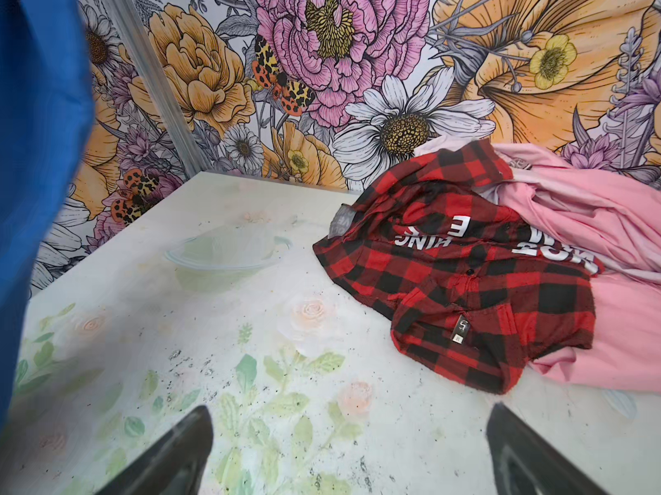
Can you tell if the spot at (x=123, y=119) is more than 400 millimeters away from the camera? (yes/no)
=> yes
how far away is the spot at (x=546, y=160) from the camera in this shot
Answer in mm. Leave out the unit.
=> 418
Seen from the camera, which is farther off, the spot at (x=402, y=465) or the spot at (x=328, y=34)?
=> spot at (x=328, y=34)
